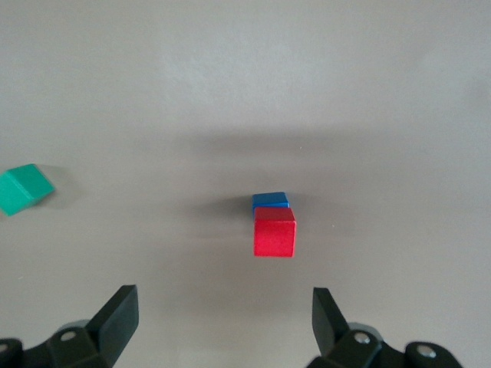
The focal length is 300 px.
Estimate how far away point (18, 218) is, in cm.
46.2
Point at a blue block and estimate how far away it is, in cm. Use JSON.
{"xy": [265, 199], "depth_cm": 41.8}
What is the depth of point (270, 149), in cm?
42.7
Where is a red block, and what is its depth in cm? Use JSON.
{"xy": [275, 224], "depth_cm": 35.5}
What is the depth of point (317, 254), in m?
0.472
